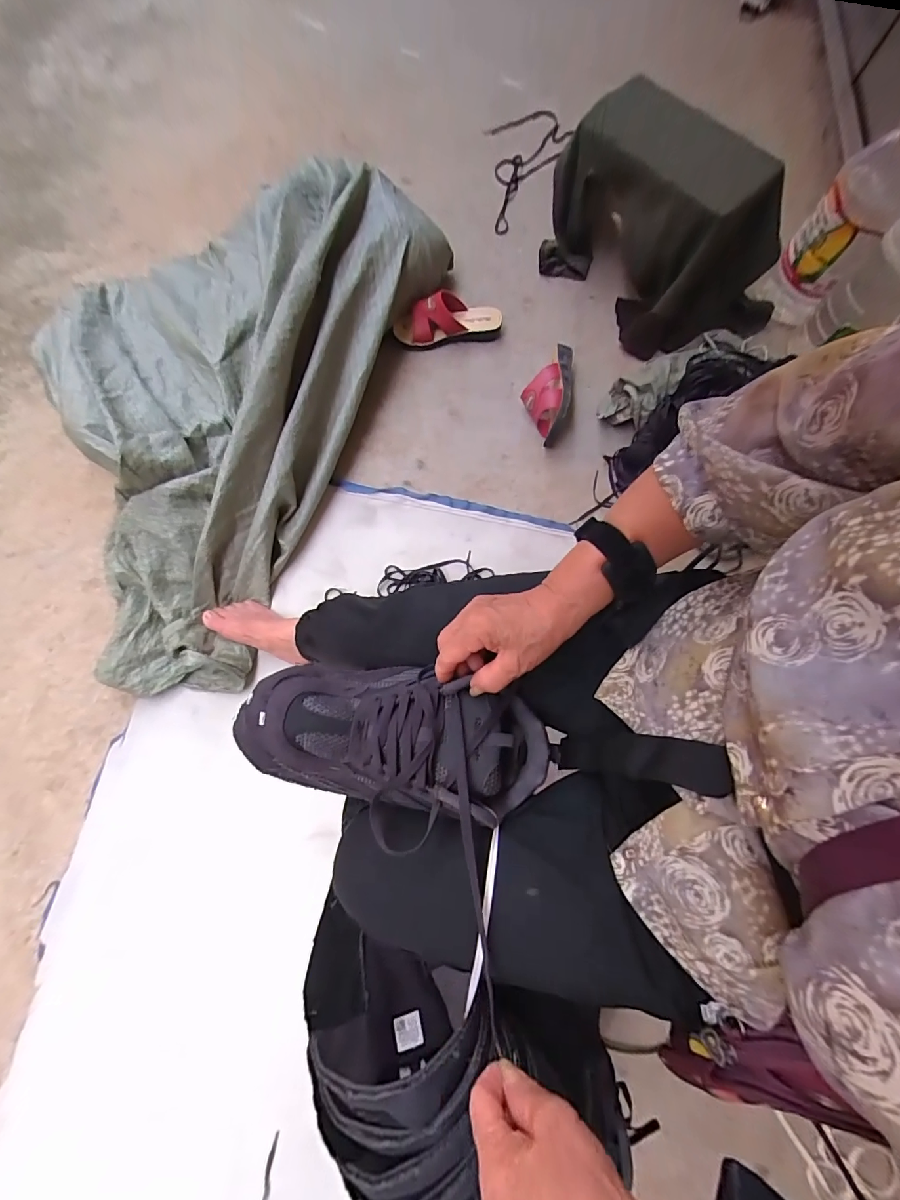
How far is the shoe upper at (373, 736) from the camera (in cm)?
39.4
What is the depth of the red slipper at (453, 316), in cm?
96.3
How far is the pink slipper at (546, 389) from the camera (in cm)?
89.8
